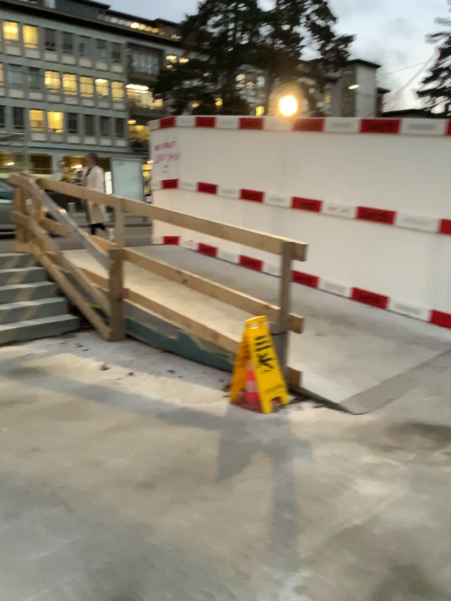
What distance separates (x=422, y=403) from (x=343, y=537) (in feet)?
5.32

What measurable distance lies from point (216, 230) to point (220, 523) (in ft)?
8.07

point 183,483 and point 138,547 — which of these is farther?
point 183,483

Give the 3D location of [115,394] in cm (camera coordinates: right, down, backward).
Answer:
(-83, 77, -380)

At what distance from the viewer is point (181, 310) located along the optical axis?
4812 millimetres

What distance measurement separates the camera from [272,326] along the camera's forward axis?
3.59 m

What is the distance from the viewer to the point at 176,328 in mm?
4875

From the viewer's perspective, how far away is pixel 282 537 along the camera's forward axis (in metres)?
2.12

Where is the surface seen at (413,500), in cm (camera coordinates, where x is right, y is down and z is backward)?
(90, 99, -238)

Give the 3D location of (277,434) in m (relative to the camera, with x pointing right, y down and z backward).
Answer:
(0.32, 0.86, -3.05)

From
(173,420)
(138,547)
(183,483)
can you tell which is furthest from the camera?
(173,420)

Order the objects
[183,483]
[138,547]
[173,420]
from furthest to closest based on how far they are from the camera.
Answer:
[173,420]
[183,483]
[138,547]

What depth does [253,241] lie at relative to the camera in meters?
3.78

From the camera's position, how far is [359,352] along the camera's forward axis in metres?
4.35

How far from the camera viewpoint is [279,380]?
11.4ft

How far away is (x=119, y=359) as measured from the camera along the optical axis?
4.72 meters

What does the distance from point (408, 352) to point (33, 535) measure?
3382mm

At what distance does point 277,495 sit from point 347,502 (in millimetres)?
333

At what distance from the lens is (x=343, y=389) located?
3.64 meters

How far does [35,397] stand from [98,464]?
1.31 meters

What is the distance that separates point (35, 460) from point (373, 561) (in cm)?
184
